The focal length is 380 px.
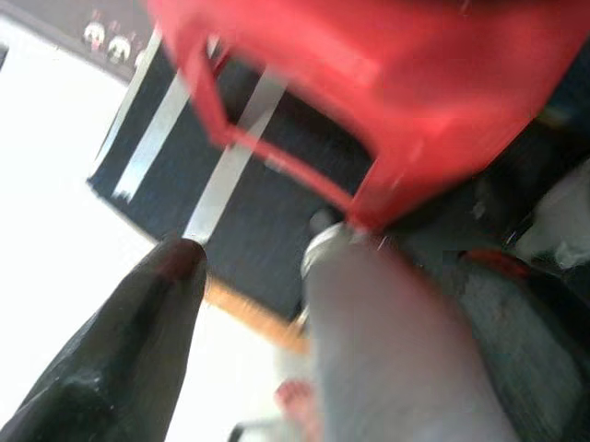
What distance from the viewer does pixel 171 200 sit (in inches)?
25.84

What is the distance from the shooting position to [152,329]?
0.062m

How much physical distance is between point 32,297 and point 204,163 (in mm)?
524

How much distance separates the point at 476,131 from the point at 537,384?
17.4 centimetres

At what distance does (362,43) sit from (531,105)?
3.92 inches

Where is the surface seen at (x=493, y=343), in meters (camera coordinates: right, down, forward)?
(0.043, 0.027, 0.081)

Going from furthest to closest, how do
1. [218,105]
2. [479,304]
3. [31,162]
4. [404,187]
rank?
[31,162] > [218,105] > [404,187] > [479,304]

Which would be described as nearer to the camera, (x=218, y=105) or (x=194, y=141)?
(x=218, y=105)

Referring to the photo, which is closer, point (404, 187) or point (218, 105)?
point (404, 187)

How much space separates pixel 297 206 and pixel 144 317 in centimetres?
57.4

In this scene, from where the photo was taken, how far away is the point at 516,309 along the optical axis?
7.3 cm

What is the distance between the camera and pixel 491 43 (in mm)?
194

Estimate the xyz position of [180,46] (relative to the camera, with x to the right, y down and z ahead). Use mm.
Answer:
(-96, -142, 309)

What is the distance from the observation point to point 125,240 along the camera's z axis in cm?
77.9

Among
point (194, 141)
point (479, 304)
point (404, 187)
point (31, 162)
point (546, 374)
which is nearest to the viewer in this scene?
point (546, 374)

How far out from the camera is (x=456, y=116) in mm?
206

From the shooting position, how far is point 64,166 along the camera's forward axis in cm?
78.5

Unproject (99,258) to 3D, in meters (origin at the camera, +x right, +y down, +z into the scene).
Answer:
(-0.415, 0.083, 0.788)

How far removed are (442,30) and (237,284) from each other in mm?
542

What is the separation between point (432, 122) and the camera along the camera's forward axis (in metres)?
0.209

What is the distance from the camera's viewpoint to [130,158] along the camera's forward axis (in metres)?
0.667

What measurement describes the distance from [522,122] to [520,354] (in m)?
0.182

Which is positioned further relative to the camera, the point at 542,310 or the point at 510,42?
the point at 510,42
